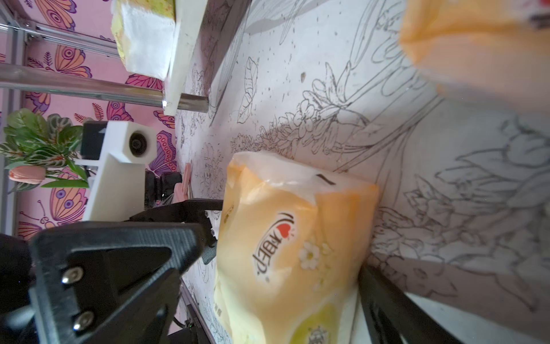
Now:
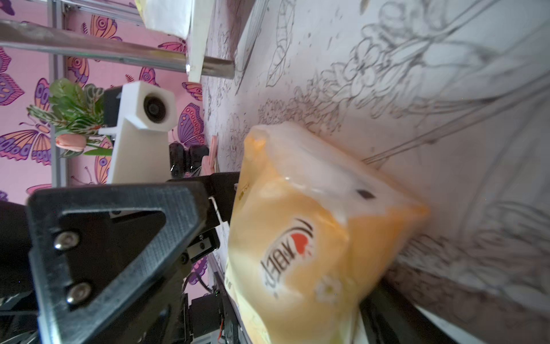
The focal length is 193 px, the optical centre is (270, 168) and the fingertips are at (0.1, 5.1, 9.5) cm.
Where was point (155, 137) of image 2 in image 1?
[135, 169]
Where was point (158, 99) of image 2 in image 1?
[142, 135]
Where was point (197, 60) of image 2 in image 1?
[174, 98]
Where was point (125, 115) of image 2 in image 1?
[110, 150]
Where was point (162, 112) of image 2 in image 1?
[143, 147]
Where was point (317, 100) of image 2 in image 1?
[277, 138]
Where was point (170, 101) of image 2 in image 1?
[151, 137]
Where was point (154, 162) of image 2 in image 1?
[132, 194]
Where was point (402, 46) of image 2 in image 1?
[326, 108]
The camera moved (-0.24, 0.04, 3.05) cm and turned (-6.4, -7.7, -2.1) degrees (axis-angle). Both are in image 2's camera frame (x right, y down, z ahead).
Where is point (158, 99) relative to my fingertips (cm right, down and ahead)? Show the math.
Match in image 1: (142, 135)
Lens distortion: small
With the camera's turn undone = (142, 135) rotated by (6.4, 7.7, 2.1) degrees = (175, 112)
Disparity in x = 175 - 158 = 17 px
Pixels from centre = 175 - 270 = -95 px
Depth = (focal length * move right - pixels from centre * move ahead) / disparity = (193 * (-0.24) - (-95) * 3.05) / 17 = (-46.32 - (-289.75)) / 17 = 243.43 / 17 = 14.3 cm
Right of the camera ≈ -8.2 cm
Down from the camera ≈ -4.8 cm
From the fingertips = (right, down, depth) - fingertips = (-8.2, -4.8, 14.3) - (0.1, 5.1, 9.5) = (-8.3, -9.9, 4.8) cm
If I closed now, would that point be between the fingertips? no
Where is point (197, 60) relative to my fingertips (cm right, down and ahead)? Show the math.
Match in image 1: (174, 98)
Lens distortion: small, but non-square pixels can throw off triangulation
Depth by eye ≈ 24.2 cm
Right of the camera ≈ -9.1 cm
Down from the camera ≈ -12.6 cm
From the fingertips = (right, down, depth) - fingertips = (-9.1, -12.6, 24.2) - (0.1, 5.1, 9.5) = (-9.2, -17.7, 14.7) cm
If I closed now, would that point be between the fingertips? no
